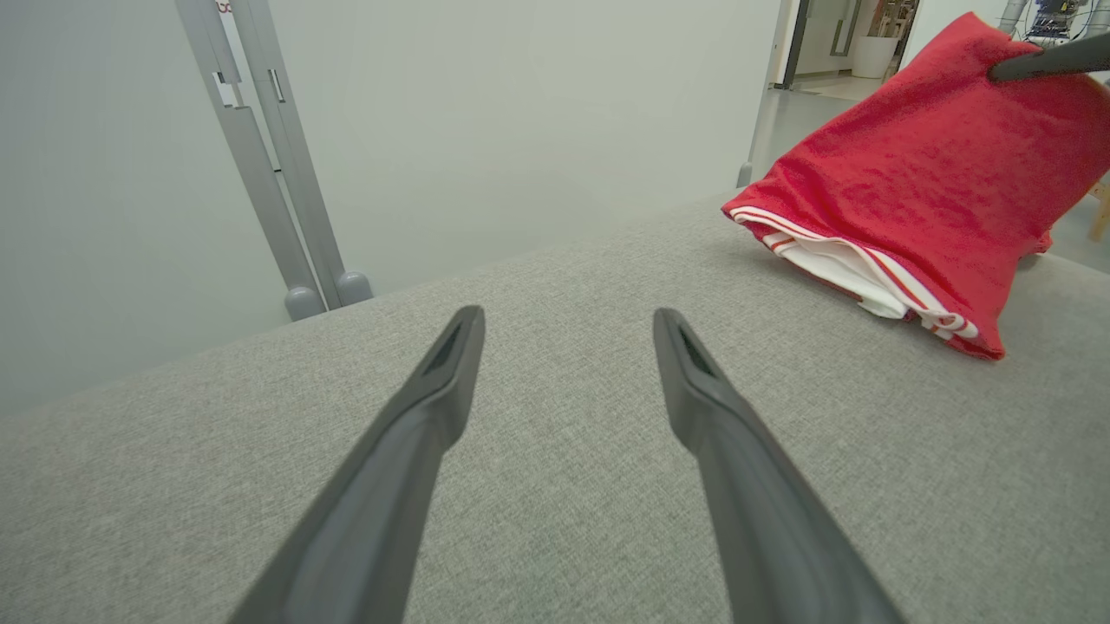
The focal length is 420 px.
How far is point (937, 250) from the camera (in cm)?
26.0
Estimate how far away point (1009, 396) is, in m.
0.21
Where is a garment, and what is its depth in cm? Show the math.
Pixel: (907, 204)
Opposite edges: (855, 296), (1003, 33)
Size in the image = √((1003 − 855)² + (296 − 33)²) = 302 px
Actual size ≈ 18.9 cm
Depth = focal length × actual size / size in the image = 420 × 18.9 / 302 = 26.3 cm
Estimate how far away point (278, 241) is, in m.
0.54
